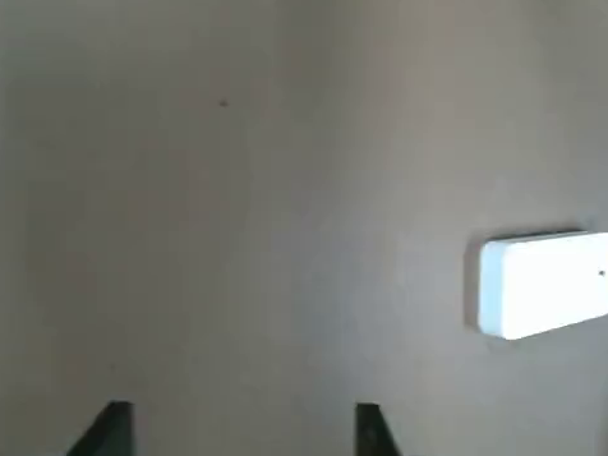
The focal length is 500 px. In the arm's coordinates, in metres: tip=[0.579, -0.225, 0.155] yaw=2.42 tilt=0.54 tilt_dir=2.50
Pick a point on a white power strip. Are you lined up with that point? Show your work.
White power strip: pixel (544, 282)
Spot straight below the gripper: (126, 326)
Offset right in the image ≈ 0.376 m
Offset up in the image ≈ -0.001 m
Image right, in the arm's axes = (cos(yaw), sin(yaw)) = (cos(2.42), sin(2.42)) = (-0.751, 0.661)
Image up, in the arm's axes = (-sin(yaw), cos(yaw)) = (-0.661, -0.751)
Move = offset right × image right + offset up × image up = 0.376 × (-0.751, 0.661) + (-0.001) × (-0.661, -0.751) = (-0.282, 0.249) m
Target = tip + move = (0.579, -0.225) + (-0.282, 0.249) = (0.297, 0.024) m
Distance to move = √((-0.282)² + 0.249²) = 0.376 m
Lined up (within 0.02 m)? 0.376 ≥ 0.02, so no
